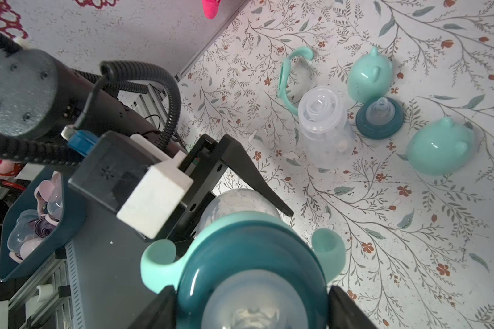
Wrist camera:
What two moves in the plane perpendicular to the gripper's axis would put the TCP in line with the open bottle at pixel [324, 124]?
3.3in right, 1.4in up

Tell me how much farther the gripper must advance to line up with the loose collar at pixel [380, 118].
10.5in

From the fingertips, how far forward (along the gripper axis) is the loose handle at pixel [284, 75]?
14.0in

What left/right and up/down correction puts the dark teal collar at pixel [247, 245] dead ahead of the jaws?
0.1in left, 1.2in up

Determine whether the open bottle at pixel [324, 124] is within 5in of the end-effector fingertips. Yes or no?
no

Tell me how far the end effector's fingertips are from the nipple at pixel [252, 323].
0.9in

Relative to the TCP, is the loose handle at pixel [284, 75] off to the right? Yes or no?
yes

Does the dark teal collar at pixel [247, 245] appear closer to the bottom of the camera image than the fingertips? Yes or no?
no

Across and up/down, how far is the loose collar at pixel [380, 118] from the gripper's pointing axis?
7.7in right, 1.0in up

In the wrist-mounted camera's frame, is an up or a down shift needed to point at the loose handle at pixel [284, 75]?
up

